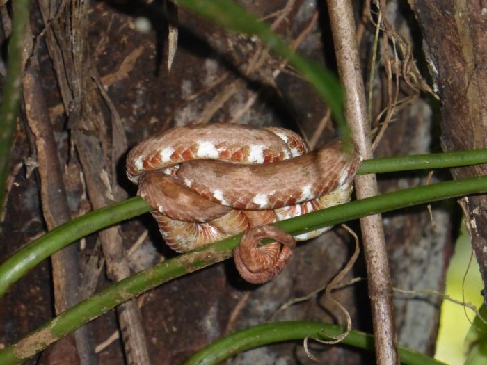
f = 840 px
Can u tell how long the snake body coil is
[mm]
Answer:
~130 mm
Before I do anything, I need to know how wide the snake body coil is. [mm]
Answer:
~89 mm
